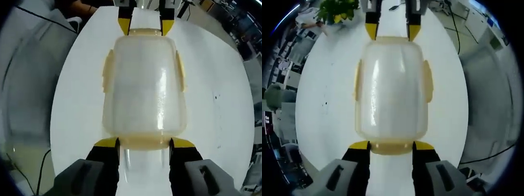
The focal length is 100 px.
Q: Measure how far the end latch at (145,143) and the surface at (90,69) are from each other. Reply in plain English.
A: The real-world distance between the end latch at (145,143) and the surface at (90,69) is approximately 0.268 m.
Q: what depth is the surface at (76,145) at
Reply in plain English.
A: The distance between the lens and the surface at (76,145) is 0.233 m.
Q: The end latch at (145,143) — depth? Reply in plain English.
A: The end latch at (145,143) sits 0.118 m from the camera.
Q: Does the surface at (90,69) or the surface at (222,71) sit farther from the camera? Reply in plain English.
A: Depth comparison of the surface at (90,69) and the surface at (222,71): the farther is the surface at (222,71).
